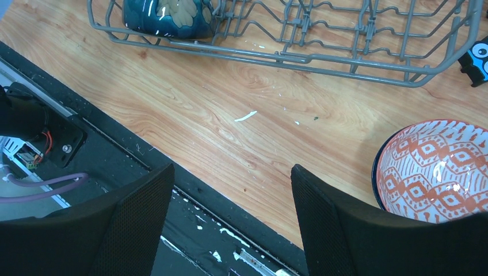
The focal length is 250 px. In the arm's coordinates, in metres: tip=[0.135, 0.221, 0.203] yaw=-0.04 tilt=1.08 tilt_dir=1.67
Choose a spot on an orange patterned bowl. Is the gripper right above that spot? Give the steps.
Orange patterned bowl: pixel (429, 173)
Where the gripper would land: (272, 178)
Error right in the image: about 0.176 m
Error up in the image: about 0.004 m
Image right, in the arm's axes = (cos(yaw), sin(yaw)) = (cos(-0.04), sin(-0.04)) = (0.999, -0.040)
Image up, in the arm's axes = (-sin(yaw), cos(yaw)) = (0.040, 0.999)
Move = error right * image right + error up * image up = 0.176 * (0.999, -0.040) + 0.004 * (0.040, 0.999) = (0.176, -0.003) m
Target = tip + move = (0.135, 0.221) + (0.176, -0.003) = (0.311, 0.218) m
Distance to move = sqrt(0.176^2 + (-0.003)^2) = 0.176 m
Lined up (within 0.02 m)? 0.176 >= 0.02, so no
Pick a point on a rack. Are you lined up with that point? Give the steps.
Rack: pixel (356, 47)
Where the gripper would land: (272, 178)
Error right in the image: about 0.118 m
Error up in the image: about 0.174 m
Image right, in the arm's axes = (cos(yaw), sin(yaw)) = (cos(-0.04), sin(-0.04)) = (0.999, -0.040)
Image up, in the arm's axes = (-sin(yaw), cos(yaw)) = (0.040, 0.999)
Move = error right * image right + error up * image up = 0.118 * (0.999, -0.040) + 0.174 * (0.040, 0.999) = (0.125, 0.169) m
Target = tip + move = (0.135, 0.221) + (0.125, 0.169) = (0.260, 0.390) m
Distance to move = sqrt(0.125^2 + 0.169^2) = 0.210 m
Lined up (within 0.02 m)? 0.210 >= 0.02, so no
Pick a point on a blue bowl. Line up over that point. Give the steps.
Blue bowl: pixel (180, 19)
Where the gripper would land: (272, 178)
Error right in the image: about -0.091 m
Error up in the image: about 0.180 m
Image right, in the arm's axes = (cos(yaw), sin(yaw)) = (cos(-0.04), sin(-0.04)) = (0.999, -0.040)
Image up, in the arm's axes = (-sin(yaw), cos(yaw)) = (0.040, 0.999)
Move = error right * image right + error up * image up = -0.091 * (0.999, -0.040) + 0.180 * (0.040, 0.999) = (-0.084, 0.183) m
Target = tip + move = (0.135, 0.221) + (-0.084, 0.183) = (0.051, 0.404) m
Distance to move = sqrt((-0.084)^2 + 0.183^2) = 0.201 m
Lined up already (within 0.02 m)? 0.201 >= 0.02, so no
